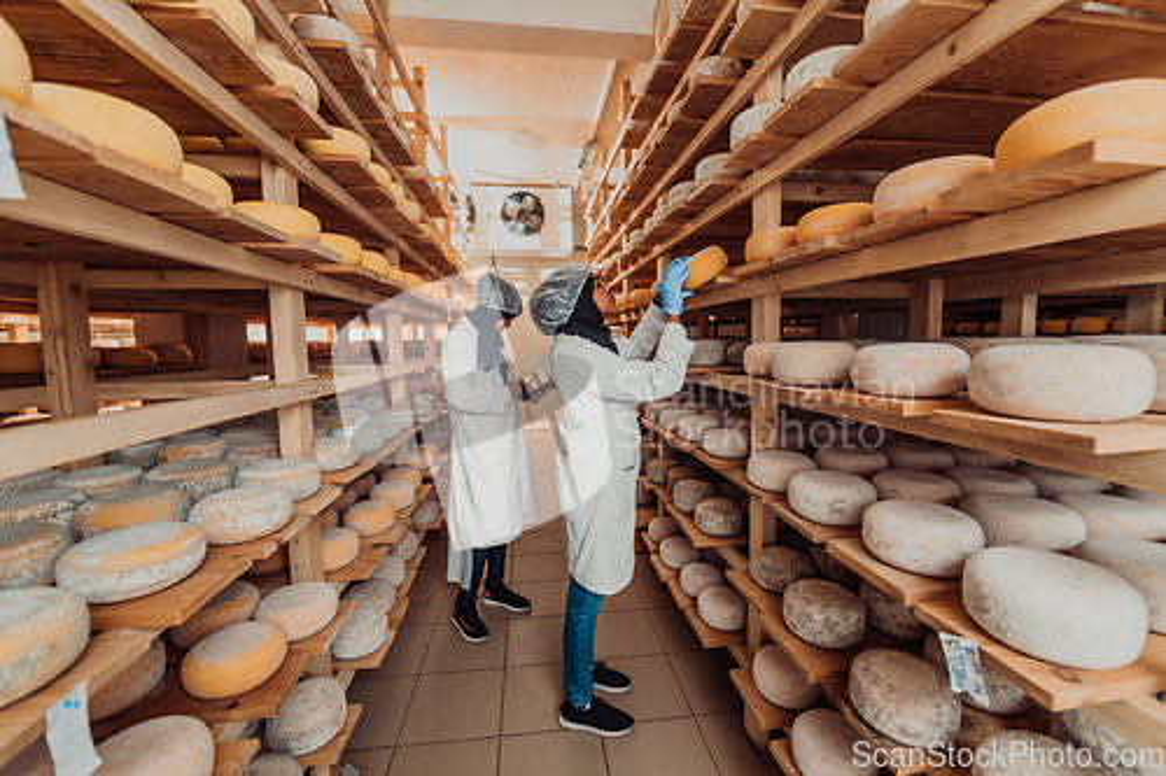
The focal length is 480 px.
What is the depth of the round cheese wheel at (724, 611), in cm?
227.5
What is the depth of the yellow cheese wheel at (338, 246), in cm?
202.3
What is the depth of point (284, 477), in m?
1.647
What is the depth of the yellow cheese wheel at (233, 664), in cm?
134.5
